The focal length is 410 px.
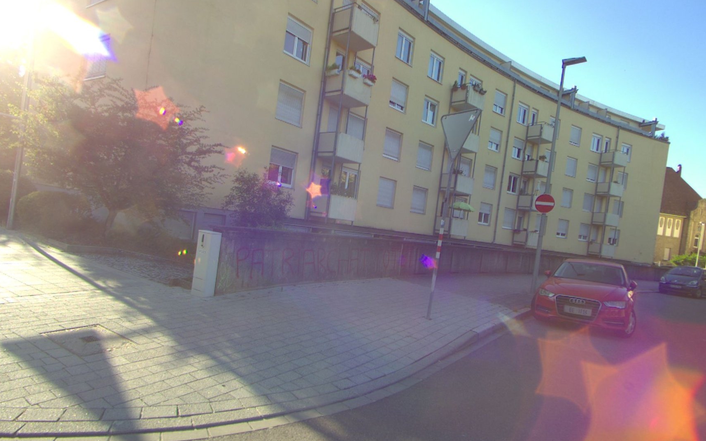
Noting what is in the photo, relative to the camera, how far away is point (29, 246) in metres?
8.90

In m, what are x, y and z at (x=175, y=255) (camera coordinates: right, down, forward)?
(-5.30, 1.02, 12.12)

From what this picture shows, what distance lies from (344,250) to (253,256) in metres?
2.77

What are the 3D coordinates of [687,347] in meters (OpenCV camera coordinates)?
(6.52, 2.39, 7.86)

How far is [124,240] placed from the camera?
11086mm

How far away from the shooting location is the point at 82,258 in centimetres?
864

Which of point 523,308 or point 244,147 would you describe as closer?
point 523,308

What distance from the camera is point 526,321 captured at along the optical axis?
8777 millimetres

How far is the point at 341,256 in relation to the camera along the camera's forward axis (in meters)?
9.19

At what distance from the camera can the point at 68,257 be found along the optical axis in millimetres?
8445

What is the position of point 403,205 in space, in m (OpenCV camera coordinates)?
(3.09, -0.85, 25.06)

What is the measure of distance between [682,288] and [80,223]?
26.6m

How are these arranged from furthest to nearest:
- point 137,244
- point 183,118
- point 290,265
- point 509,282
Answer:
point 509,282
point 183,118
point 137,244
point 290,265

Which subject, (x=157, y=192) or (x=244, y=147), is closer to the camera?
(x=157, y=192)

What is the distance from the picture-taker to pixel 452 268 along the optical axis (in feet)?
46.7

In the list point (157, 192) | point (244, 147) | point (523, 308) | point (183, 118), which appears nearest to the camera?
point (523, 308)

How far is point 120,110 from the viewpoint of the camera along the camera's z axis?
38.2 ft

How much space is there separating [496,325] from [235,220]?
11803 millimetres

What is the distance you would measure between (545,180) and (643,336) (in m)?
29.4

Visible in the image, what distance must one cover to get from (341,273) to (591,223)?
123 ft

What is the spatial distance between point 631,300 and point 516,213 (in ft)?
87.6

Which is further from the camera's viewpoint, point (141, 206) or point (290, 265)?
point (141, 206)

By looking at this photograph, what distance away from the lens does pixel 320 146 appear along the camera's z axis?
19329 millimetres
